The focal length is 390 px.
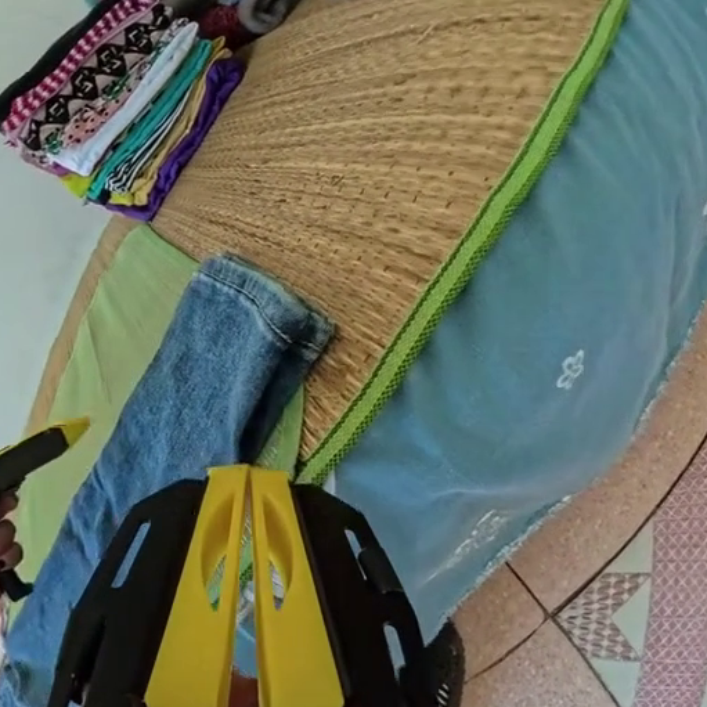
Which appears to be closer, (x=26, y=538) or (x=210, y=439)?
(x=210, y=439)

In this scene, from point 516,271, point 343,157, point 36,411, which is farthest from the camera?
point 36,411

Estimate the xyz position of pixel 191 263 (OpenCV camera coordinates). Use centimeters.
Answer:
(-24.1, -15.2, 58.2)

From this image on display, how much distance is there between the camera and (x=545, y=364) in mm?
290

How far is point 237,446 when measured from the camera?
318 millimetres

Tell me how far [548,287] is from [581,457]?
0.686 feet

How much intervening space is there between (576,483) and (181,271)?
63.3cm

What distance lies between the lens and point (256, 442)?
0.31m

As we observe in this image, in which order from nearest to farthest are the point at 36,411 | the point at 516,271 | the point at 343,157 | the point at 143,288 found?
1. the point at 516,271
2. the point at 343,157
3. the point at 143,288
4. the point at 36,411

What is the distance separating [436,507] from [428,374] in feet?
0.40

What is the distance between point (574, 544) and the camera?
2.555ft

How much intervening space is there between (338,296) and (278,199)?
212 mm

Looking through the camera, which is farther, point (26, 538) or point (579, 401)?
point (26, 538)

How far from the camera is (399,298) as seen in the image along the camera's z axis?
28.8cm

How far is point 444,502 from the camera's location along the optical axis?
1.034ft

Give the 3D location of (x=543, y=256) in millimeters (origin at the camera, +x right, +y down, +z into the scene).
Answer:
(132, -73, 265)

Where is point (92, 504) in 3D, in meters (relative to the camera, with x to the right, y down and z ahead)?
(-0.405, 0.216, 0.476)

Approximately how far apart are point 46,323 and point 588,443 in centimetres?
166.2

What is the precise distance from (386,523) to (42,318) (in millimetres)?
1538

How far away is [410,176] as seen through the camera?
0.33 m

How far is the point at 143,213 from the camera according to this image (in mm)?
837

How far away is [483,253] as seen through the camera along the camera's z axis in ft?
0.84

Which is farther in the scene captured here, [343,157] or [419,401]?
[343,157]
